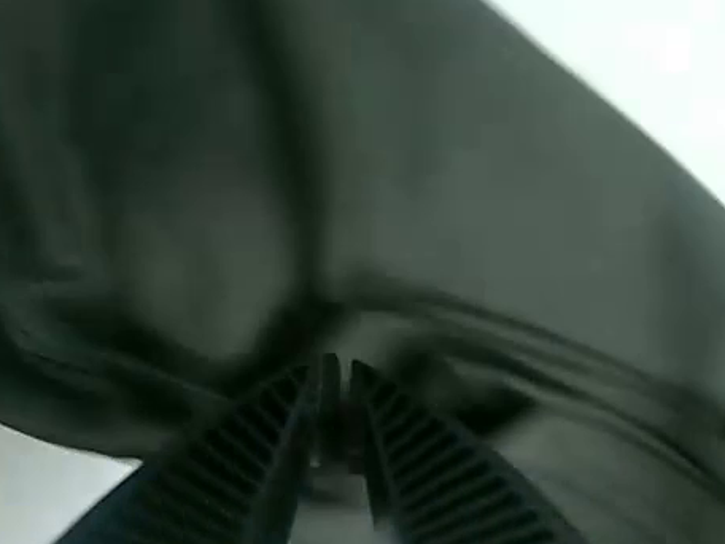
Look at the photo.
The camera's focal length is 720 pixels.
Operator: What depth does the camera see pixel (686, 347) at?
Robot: 184 millimeters
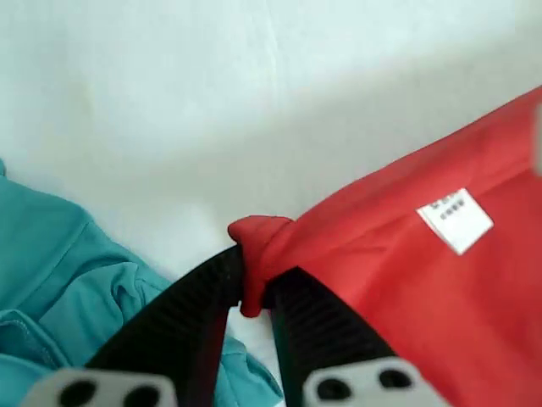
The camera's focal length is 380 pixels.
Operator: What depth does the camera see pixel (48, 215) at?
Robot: 202 millimeters
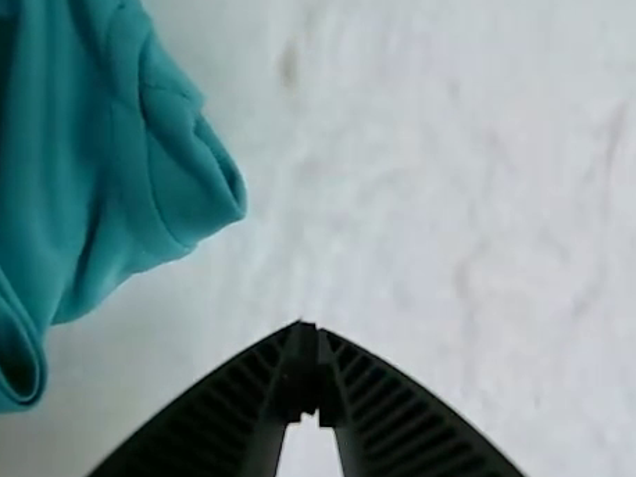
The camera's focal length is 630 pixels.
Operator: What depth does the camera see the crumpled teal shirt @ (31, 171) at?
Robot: 140 millimeters
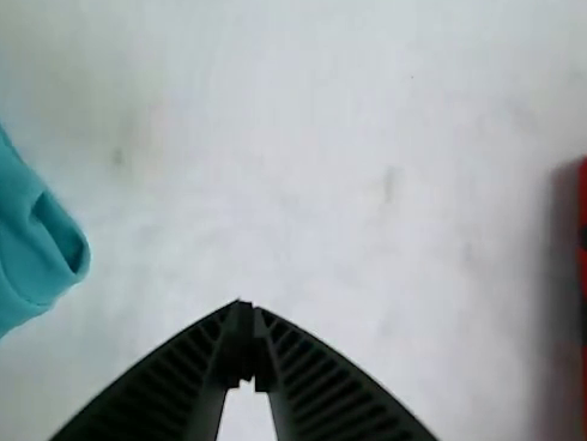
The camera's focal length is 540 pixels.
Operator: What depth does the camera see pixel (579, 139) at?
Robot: 172 millimeters
